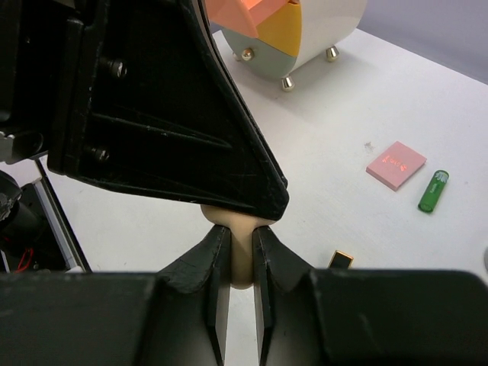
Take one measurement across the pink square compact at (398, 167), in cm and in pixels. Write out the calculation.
Physical span ≈ 5.4 cm
Opposite edges: (383, 151), (409, 178)
Apparent span = √((409 − 383)² + (178 − 151)²) = 37 px
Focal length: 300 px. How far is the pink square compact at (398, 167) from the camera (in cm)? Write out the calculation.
Distance from the camera = focal length × physical span ÷ apparent span = 300 × 5.4 ÷ 37 = 43.8 cm
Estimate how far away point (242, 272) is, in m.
0.12
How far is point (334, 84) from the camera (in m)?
0.57
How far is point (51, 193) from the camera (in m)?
0.50
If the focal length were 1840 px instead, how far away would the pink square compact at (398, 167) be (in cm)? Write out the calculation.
Distance from the camera = focal length × physical span ÷ apparent span = 1840 × 5.4 ÷ 37 = 268.5 cm
